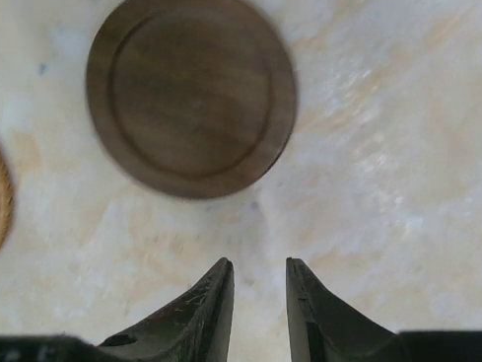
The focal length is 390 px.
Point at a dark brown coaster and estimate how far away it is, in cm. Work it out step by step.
Location: (192, 84)
Edge pixels: (87, 90), (296, 90)
Span in pixels = 296 - 87 = 209 px
Physical span ~ 8.8 cm
Depth = focal length * physical span / span in pixels = 390 * 8.8 / 209 = 16.4 cm
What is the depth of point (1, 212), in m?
0.178
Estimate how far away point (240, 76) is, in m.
0.161
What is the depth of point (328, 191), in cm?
18.3
